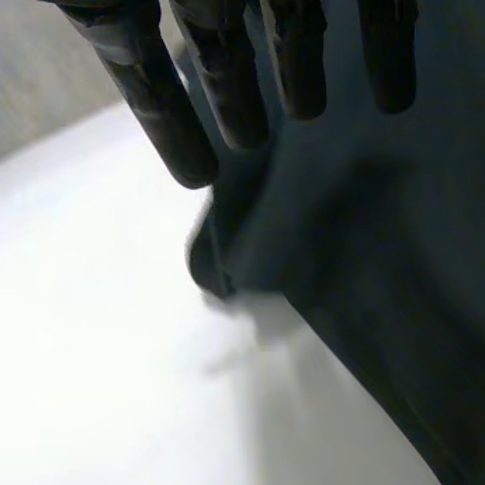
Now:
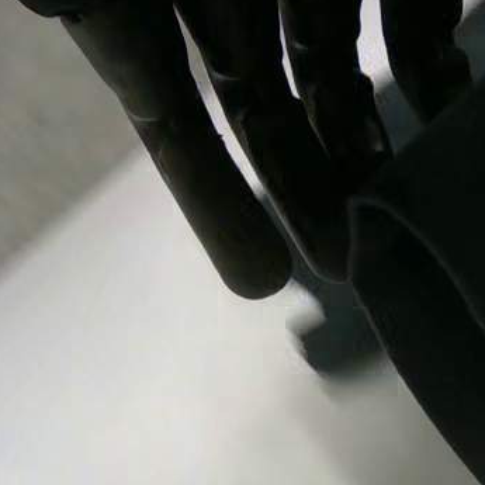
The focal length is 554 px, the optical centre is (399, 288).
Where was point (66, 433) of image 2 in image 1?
[143, 239]
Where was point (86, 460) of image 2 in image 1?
[156, 264]
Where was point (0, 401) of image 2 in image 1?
[89, 202]
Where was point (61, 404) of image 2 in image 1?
[144, 215]
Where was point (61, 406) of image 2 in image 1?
[144, 217]
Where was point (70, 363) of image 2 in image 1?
[162, 185]
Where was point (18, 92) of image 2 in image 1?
out of view
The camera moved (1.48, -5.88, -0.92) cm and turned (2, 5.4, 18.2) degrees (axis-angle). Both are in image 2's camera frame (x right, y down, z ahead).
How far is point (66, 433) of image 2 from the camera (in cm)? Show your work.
Match in image 1: (143, 239)
Lens distortion: small
With the camera's turn undone = (143, 239) rotated by (-2, -5.4, -18.2) degrees = (78, 351)
Shift in y = 351 − 433 = -82 px
Pixels from centre = 351 − 288 = 63 px
Depth = (focal length × move down − pixels from centre × move ahead) ÷ shift = (554 × (-5.88) − 63 × (-0.92)) ÷ (-82) = (-3257.52 − (-57.96)) ÷ (-82) = -3199.56 ÷ (-82) = 39.0 cm
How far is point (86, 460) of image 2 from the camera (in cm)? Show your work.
Match in image 1: (156, 264)
Lens distortion: small
With the camera's turn undone = (156, 264) rotated by (-2, -5.4, -18.2) degrees = (99, 372)
Shift in y = 372 − 460 = -88 px
Pixels from centre = 372 − 288 = 84 px
Depth = (focal length × move down − pixels from centre × move ahead) ÷ shift = (554 × (-5.88) − 84 × (-0.92)) ÷ (-88) = (-3257.52 − (-77.28)) ÷ (-88) = -3180.24 ÷ (-88) = 36.1 cm
